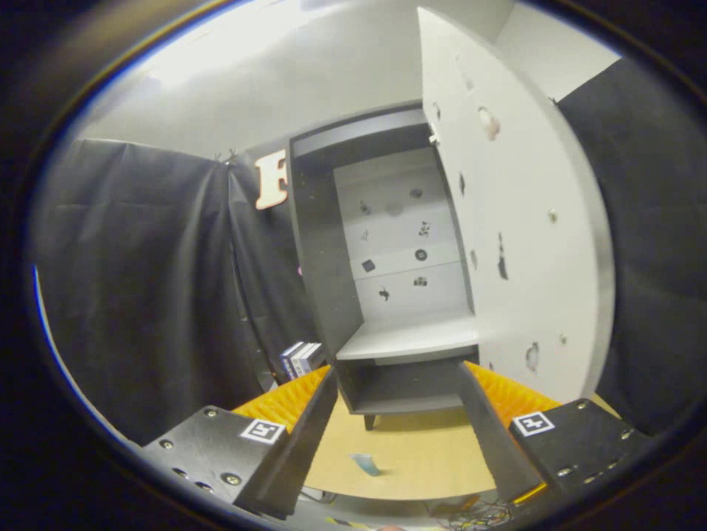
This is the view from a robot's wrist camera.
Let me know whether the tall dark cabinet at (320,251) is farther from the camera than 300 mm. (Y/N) Y
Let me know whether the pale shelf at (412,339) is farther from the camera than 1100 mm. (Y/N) N
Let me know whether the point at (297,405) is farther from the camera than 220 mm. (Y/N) N
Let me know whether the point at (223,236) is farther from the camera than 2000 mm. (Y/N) N
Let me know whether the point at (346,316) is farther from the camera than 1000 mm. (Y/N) N
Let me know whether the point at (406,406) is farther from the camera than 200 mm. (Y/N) Y
